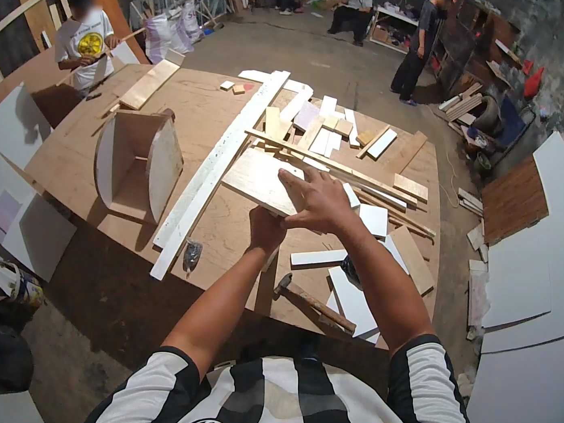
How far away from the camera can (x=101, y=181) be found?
0.804 meters

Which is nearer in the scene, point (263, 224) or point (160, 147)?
point (263, 224)

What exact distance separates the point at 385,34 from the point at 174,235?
471.6 centimetres

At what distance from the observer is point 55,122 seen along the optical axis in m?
1.295

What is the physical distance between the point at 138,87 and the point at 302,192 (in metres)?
1.380

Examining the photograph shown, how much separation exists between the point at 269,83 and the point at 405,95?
2.317 meters

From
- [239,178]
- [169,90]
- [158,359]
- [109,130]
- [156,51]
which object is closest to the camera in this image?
[158,359]

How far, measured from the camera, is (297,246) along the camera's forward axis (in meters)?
0.952

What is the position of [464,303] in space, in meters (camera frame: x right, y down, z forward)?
(1.525, 0.788, 1.547)

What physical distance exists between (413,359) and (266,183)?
0.420 m

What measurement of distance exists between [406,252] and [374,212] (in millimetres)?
220

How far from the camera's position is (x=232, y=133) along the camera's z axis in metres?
1.152

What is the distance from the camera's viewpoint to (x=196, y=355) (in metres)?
0.346

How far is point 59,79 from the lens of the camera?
1.088 metres

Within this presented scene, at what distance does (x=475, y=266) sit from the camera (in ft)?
5.682

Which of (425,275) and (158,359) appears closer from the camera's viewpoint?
(158,359)

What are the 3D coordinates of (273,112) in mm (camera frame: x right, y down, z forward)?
(-41, -498, 1179)

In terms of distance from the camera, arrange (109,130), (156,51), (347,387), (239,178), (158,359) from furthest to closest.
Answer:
(156,51), (109,130), (239,178), (347,387), (158,359)

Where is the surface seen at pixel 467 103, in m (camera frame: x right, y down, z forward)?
(2.634, -1.453, 2.497)

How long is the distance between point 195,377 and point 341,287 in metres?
0.633

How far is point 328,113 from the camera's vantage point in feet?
4.228

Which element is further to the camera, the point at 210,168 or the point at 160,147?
the point at 210,168

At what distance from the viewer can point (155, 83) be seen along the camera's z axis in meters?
1.269
